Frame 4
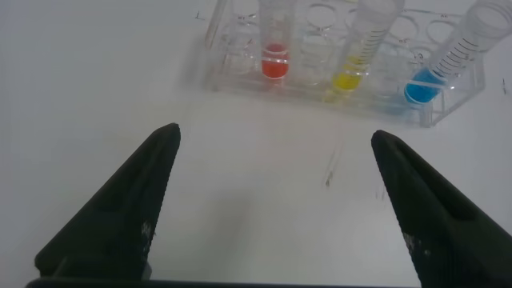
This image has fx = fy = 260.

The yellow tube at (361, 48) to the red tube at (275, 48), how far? 8.0 centimetres.
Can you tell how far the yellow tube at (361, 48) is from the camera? 21.4 centimetres.
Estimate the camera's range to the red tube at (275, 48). 25.3 centimetres.
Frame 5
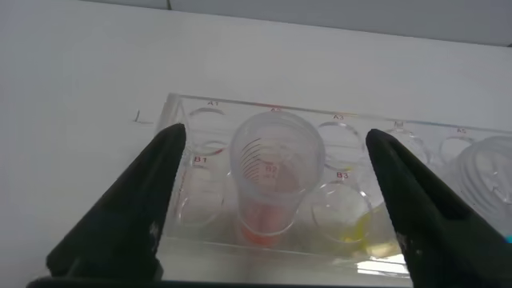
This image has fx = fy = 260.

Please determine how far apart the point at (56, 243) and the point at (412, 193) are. 21.6 centimetres.
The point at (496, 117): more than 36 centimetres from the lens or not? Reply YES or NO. NO.
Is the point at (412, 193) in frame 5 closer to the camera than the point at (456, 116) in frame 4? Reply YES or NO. YES.
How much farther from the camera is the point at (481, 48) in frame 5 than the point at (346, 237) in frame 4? 5.9 centimetres.
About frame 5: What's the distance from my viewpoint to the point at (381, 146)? 10.7 centimetres.
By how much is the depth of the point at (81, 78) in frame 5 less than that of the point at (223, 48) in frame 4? 6.9 centimetres.
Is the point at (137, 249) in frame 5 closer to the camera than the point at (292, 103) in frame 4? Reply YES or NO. YES.
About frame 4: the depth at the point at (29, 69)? 31.7 centimetres.
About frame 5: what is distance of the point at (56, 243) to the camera 17.7 centimetres.
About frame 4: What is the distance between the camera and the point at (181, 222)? 24.9 centimetres.
